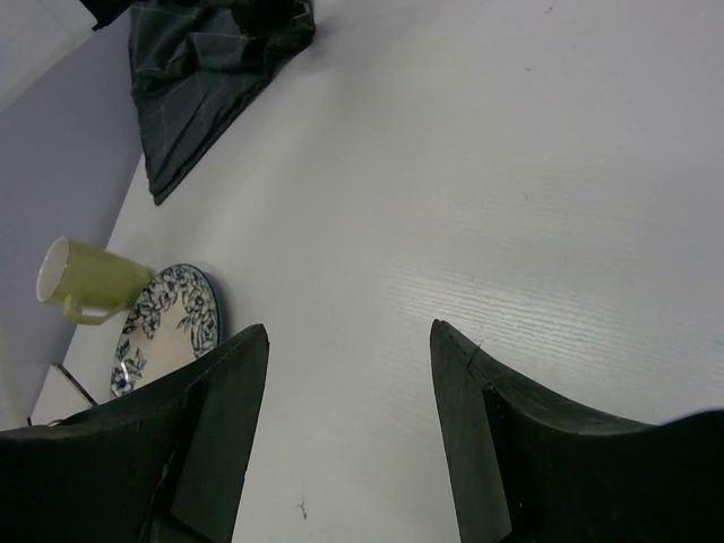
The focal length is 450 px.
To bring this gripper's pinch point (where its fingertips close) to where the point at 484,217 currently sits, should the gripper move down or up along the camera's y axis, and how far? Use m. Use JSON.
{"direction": "up", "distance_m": 0.060}

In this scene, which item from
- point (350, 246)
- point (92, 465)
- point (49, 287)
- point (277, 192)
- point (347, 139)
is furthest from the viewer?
point (49, 287)

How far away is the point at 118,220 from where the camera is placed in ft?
2.375

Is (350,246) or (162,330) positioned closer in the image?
(350,246)

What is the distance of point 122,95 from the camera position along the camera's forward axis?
0.735m

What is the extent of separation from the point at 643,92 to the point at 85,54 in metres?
0.765

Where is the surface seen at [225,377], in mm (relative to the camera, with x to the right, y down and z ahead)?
(-32, 24, 104)

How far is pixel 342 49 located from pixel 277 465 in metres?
0.417

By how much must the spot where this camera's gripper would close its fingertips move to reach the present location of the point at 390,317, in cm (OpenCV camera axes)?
(2.6, 1.4, 19.8)

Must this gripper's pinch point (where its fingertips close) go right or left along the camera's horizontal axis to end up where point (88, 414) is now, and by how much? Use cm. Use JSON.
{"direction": "left", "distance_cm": 4.3}

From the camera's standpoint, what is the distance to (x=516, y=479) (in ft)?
0.222

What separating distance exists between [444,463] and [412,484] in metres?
0.029

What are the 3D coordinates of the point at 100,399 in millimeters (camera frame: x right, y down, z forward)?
(-359, 170, 602)

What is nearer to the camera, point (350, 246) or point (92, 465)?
point (92, 465)

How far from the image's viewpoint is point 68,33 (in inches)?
12.15

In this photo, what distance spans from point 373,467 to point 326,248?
19.1 centimetres

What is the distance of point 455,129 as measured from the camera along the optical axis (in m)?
0.355

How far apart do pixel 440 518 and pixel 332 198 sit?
279 mm

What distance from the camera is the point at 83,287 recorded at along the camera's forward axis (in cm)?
52.5

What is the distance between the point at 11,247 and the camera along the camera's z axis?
668 mm

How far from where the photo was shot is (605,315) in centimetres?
25.6

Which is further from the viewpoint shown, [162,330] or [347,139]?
[162,330]

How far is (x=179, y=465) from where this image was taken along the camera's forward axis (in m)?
0.079

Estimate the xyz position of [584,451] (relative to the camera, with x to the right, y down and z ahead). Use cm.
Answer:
(2.3, 1.8, 4.6)

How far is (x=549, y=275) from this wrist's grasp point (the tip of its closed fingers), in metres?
0.181

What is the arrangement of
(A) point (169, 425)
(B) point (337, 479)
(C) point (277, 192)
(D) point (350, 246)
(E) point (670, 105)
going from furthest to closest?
1. (C) point (277, 192)
2. (D) point (350, 246)
3. (B) point (337, 479)
4. (E) point (670, 105)
5. (A) point (169, 425)

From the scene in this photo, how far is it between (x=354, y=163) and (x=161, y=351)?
1.060ft
